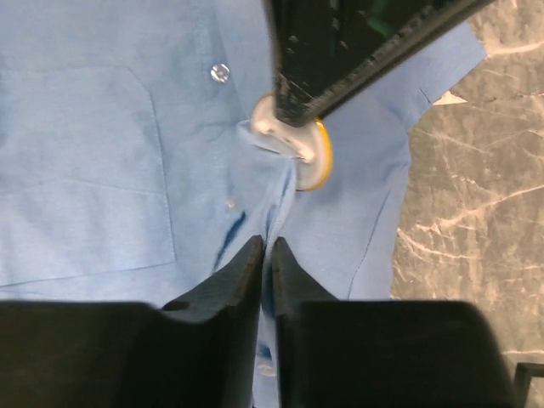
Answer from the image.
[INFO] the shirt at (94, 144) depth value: 0.208m
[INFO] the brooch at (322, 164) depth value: 0.130m
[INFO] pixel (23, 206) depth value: 0.197m
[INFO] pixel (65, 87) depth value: 0.205m
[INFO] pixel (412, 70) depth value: 0.231m
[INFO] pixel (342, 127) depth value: 0.209m
